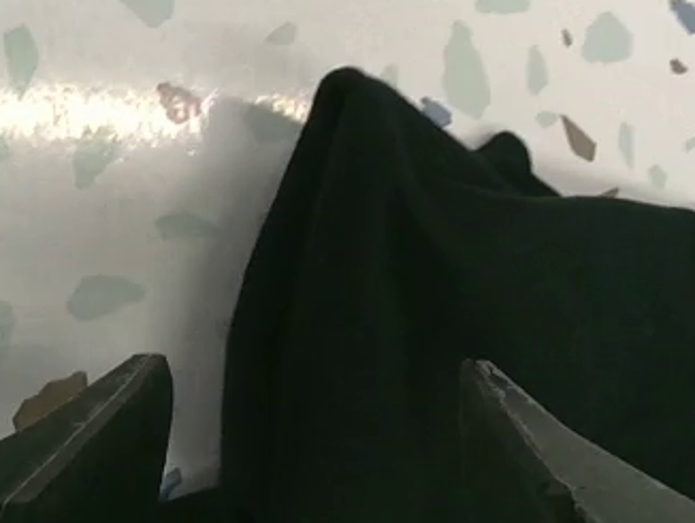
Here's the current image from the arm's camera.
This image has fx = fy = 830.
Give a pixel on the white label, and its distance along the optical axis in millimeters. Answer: not in this picture
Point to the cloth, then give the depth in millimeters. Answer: (580,361), 239 millimetres
